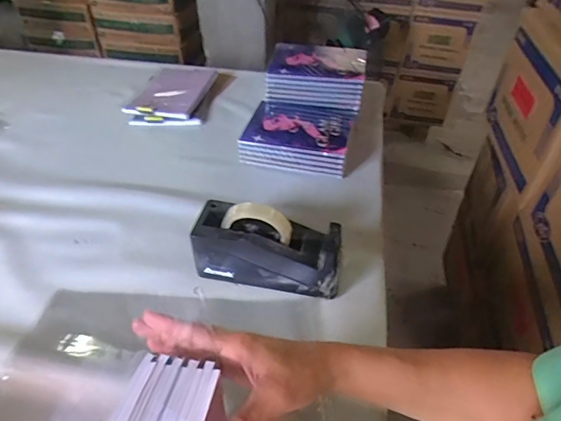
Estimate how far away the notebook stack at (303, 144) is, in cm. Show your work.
Edge pixels: (242, 131), (348, 146)
True size ≈ 21.1 cm
Size in the image = sqrt((348 - 242)^2 + (146 - 131)^2) = 107 px
Focal length ≈ 420 px
Depth = focal length * true size / size in the image = 420 * 21.1 / 107 = 82.8 cm
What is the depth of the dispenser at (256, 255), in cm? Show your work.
Edge pixels: (190, 235), (339, 262)
True size ≈ 21.0 cm
Size in the image = sqrt((339 - 190)^2 + (262 - 235)^2) = 151 px
Depth = focal length * true size / size in the image = 420 * 21.0 / 151 = 58.4 cm
